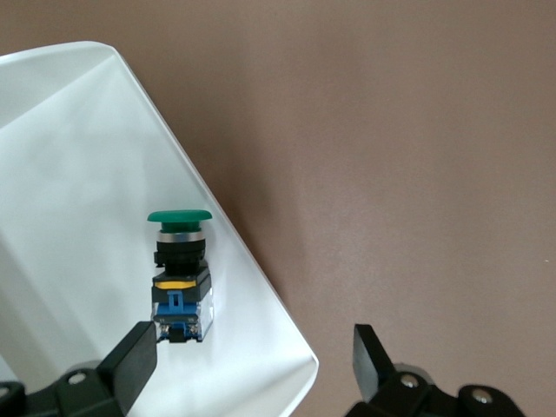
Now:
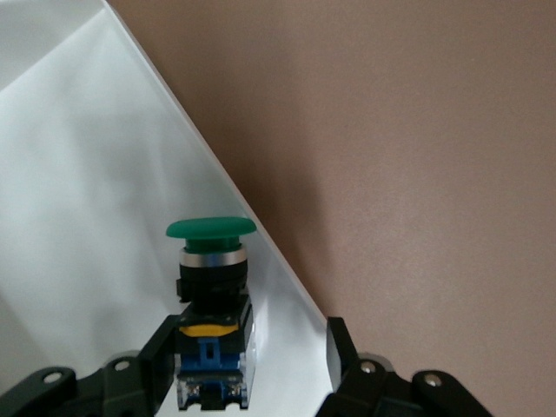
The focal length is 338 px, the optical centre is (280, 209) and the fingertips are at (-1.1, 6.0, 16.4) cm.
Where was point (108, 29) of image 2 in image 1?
[113, 69]
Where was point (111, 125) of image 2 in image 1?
[109, 141]
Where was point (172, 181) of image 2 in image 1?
[158, 183]
